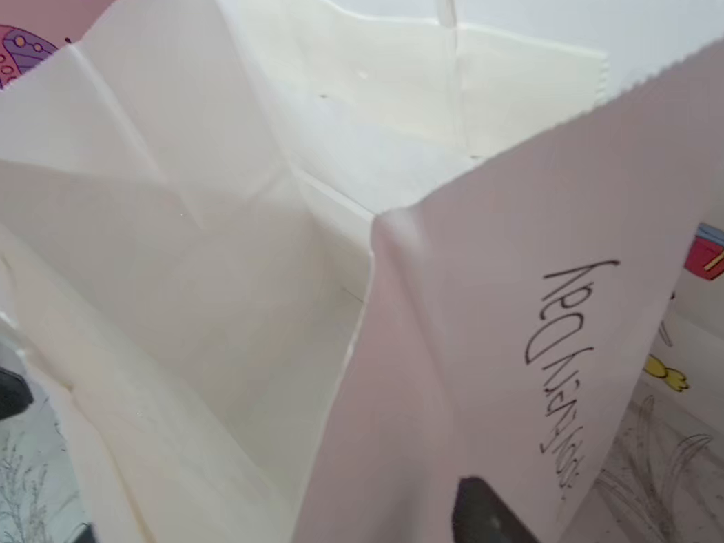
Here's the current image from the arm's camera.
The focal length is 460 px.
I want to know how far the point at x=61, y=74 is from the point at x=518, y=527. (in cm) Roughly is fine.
20cm

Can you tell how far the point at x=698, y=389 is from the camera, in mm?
288mm

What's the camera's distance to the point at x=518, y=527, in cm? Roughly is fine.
8cm

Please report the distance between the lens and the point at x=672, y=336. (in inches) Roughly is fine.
11in

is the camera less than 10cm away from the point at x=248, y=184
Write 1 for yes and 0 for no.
0

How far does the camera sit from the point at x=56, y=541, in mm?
335mm

